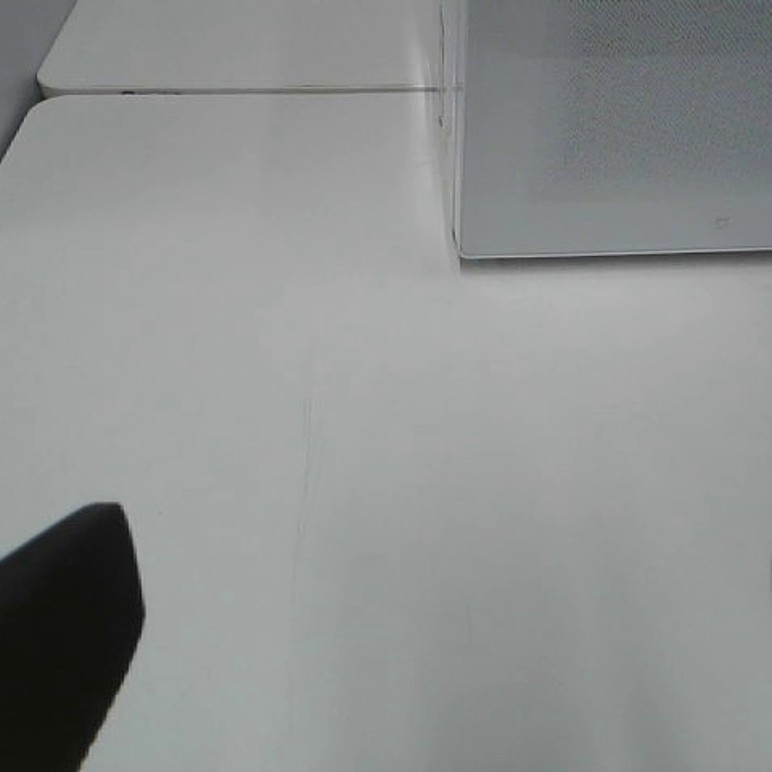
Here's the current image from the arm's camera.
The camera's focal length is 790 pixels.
How far must I push the gripper forward so the fingertips line up with the microwave located at [616, 127] (metres)? Digits only. Answer: 0.37
In this wrist-cam shot, is the microwave located at [616, 127] right of the fingers? Write 1 for yes and 0 for no. Answer: 1
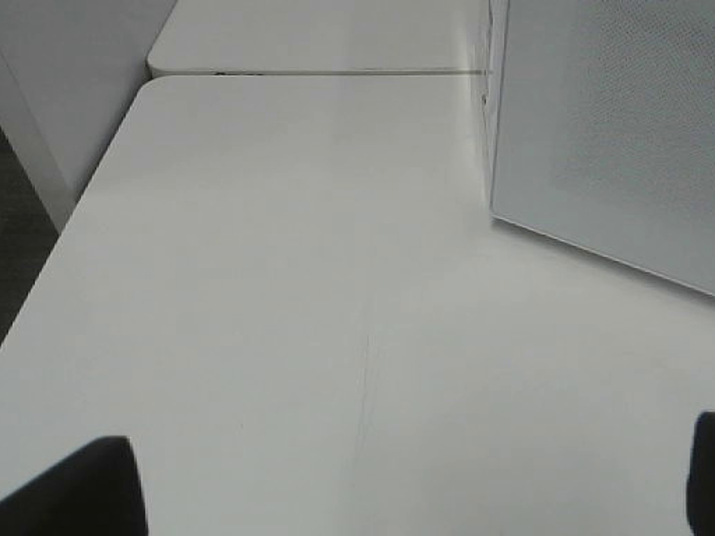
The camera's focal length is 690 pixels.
How far must I push the gripper forward so the fingertips line up with the microwave located at [677, 138] (metres)? Digits only. Answer: 0.30
In this wrist-cam shot, is the microwave located at [677, 138] right of the fingers? Write 1 for yes and 0 for no. Answer: 1
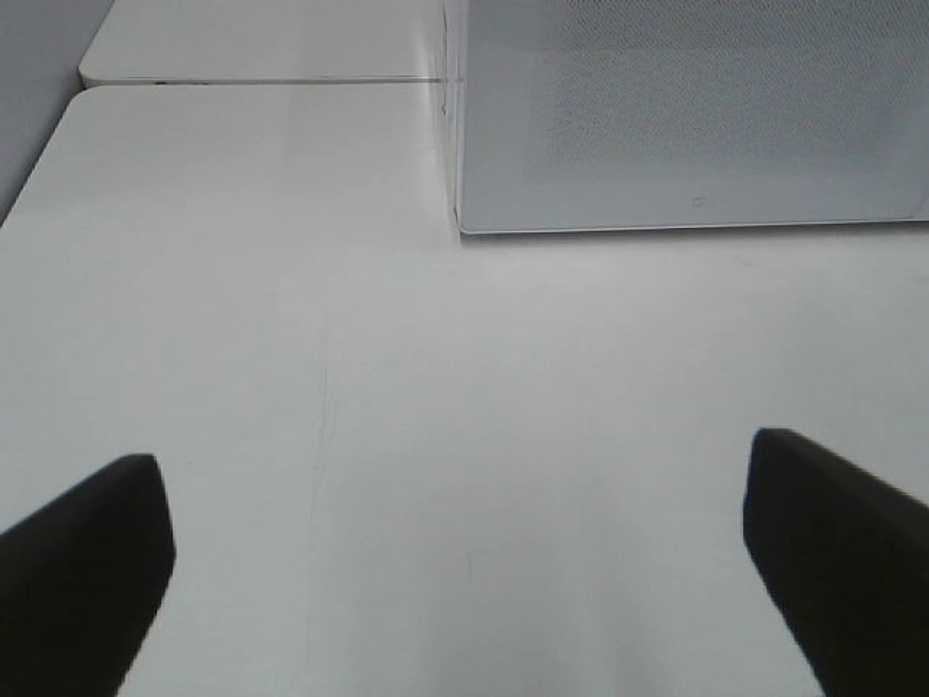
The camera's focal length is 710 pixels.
How far must I push the gripper forward so the fingertips line up with the microwave located at [601, 115] (metres)? Digits only. Answer: 0.37
In this wrist-cam shot, is the microwave located at [601, 115] right of the fingers? Write 1 for yes and 0 for no. Answer: 1
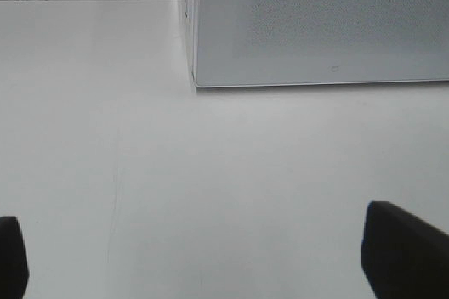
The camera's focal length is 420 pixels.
How far must I push the gripper forward so the fingertips line up with the microwave located at [278, 18] (metres)? Digits only. Answer: 0.37
In this wrist-cam shot, is the microwave located at [278, 18] right of the fingers? Write 1 for yes and 0 for no. Answer: 1
